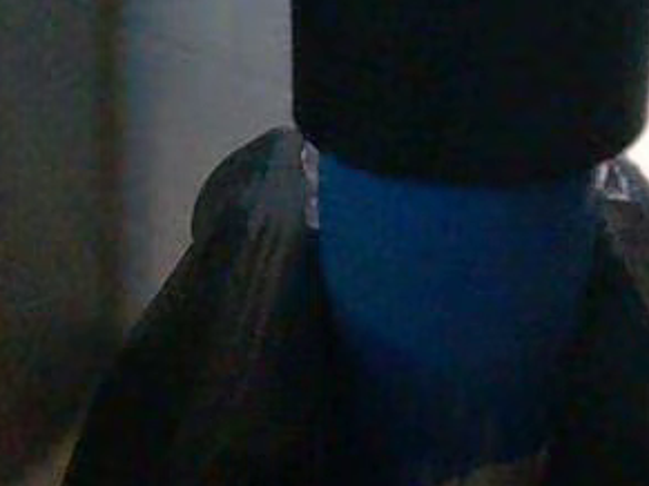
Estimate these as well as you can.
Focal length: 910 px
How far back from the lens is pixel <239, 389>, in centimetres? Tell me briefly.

The camera is separated from pixel <239, 389> by 6.0 centimetres.

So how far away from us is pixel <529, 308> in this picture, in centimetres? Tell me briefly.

Seen from the camera, pixel <529, 308> lies at a depth of 6.6 centimetres.

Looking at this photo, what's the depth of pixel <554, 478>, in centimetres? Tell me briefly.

Pixel <554, 478> is at a depth of 7.8 centimetres.

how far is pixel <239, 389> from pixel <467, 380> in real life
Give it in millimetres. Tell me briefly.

Measured point to point, pixel <467, 380> and pixel <239, 389> are 19 millimetres apart.

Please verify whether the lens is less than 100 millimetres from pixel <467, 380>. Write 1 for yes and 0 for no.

1

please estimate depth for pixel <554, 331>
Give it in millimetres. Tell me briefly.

The distance from the camera to pixel <554, 331> is 69 millimetres.

